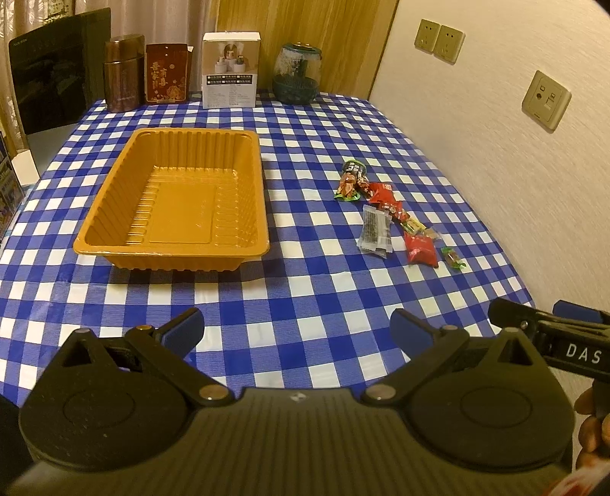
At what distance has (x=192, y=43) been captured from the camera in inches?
47.74

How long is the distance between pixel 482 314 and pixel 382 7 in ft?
2.809

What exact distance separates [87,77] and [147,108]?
320 millimetres

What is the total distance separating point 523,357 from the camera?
6.4 centimetres

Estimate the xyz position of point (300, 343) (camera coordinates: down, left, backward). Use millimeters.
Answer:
(108, -5, -288)

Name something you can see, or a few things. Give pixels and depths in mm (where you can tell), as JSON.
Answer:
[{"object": "dark red printed box", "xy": [165, 78], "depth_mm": 570}, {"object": "rectangular orange plastic tray", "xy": [244, 167]}, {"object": "brown cylindrical tin", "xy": [122, 72], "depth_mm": 506}, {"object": "white carton", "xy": [230, 69], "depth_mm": 572}, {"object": "blue-and-white checked tabletop", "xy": [296, 302], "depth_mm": 322}]

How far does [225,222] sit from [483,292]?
0.413 m

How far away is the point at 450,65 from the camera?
507 mm

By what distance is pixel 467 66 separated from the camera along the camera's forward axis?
461 millimetres

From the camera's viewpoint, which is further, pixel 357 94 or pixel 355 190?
pixel 357 94

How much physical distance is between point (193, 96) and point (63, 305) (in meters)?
0.639

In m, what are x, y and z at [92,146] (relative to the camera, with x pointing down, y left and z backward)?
(-0.199, 0.431, -0.461)

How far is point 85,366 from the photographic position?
5.8 centimetres

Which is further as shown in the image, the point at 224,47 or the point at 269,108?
the point at 269,108

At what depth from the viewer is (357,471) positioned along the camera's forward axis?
0.123 ft

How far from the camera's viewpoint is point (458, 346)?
0.076m

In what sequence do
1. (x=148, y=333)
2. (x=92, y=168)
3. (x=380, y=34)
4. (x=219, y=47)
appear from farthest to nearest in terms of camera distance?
1. (x=380, y=34)
2. (x=219, y=47)
3. (x=92, y=168)
4. (x=148, y=333)

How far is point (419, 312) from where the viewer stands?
336 mm
